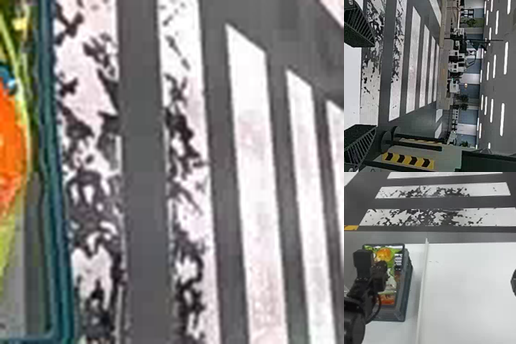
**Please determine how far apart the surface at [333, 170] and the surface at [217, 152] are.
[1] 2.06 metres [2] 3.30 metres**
1

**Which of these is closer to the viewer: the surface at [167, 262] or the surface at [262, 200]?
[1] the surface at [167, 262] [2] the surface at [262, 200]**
1

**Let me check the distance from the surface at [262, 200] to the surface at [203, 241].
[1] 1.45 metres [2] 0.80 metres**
2

